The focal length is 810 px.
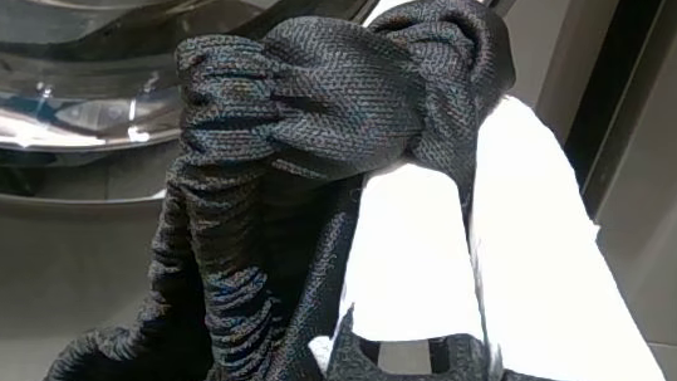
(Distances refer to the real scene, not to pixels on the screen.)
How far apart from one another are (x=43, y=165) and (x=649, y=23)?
1.277ft

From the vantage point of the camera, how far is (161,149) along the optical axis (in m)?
0.517

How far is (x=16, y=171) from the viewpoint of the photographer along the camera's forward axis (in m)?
0.531

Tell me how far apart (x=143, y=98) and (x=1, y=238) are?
0.175 metres

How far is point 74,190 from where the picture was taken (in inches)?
21.35

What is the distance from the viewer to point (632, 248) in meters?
0.605

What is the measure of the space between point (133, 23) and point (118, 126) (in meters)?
0.069

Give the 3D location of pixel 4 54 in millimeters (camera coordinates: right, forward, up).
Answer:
(-191, 477, 78)

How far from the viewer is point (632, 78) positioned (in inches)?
20.69

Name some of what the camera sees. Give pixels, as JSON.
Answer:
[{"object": "black garment", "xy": [285, 200]}]

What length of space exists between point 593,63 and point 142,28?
27.5 cm

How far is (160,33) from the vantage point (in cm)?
47.0

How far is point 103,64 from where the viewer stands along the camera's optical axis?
0.486 metres

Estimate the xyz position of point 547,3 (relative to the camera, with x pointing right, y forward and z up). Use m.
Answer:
(0.117, 0.451, 0.105)

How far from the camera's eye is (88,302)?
66.0 centimetres
